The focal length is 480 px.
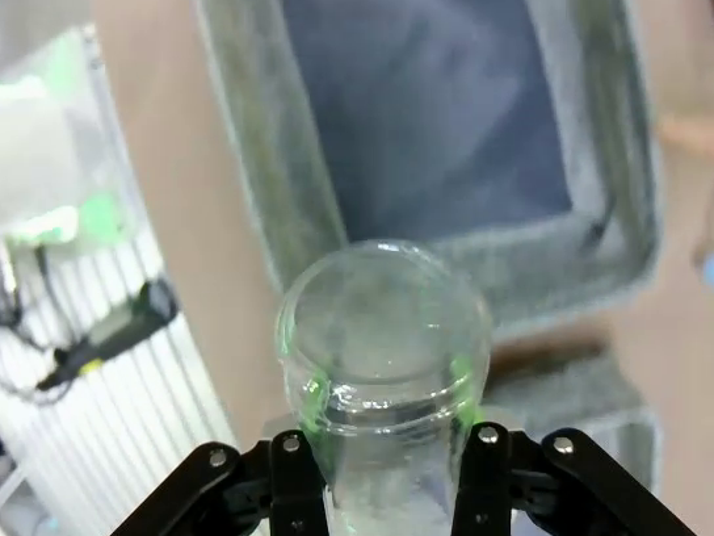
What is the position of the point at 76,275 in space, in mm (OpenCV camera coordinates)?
(-319, 9, 485)

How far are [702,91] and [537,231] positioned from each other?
0.583 feet

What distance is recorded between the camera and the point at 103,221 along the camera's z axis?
47.2 cm

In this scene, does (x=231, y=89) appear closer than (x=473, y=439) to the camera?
No

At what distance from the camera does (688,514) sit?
0.392 meters

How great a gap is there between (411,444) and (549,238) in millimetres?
246

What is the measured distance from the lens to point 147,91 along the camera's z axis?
0.998 feet

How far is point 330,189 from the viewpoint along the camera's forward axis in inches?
12.29

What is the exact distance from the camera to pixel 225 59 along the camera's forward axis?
23.7 centimetres

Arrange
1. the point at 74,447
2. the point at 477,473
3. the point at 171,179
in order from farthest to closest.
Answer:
the point at 74,447, the point at 171,179, the point at 477,473

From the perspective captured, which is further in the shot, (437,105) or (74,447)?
(74,447)

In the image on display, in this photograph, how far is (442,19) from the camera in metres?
0.275

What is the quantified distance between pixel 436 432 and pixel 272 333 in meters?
0.263

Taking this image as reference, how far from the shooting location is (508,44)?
0.907 ft

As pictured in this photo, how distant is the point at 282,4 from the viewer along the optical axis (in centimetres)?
27.8

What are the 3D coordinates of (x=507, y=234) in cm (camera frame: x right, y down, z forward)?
(10.1, -2.2, 31.2)

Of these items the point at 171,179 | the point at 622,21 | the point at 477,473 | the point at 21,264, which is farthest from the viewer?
the point at 21,264

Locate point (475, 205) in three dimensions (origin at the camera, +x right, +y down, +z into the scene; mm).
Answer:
(78, -41, 310)

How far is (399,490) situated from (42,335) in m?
0.576

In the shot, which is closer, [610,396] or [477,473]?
[477,473]

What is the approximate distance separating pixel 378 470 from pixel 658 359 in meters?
0.343

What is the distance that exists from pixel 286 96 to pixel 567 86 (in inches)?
7.26

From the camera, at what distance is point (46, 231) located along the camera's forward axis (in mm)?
434
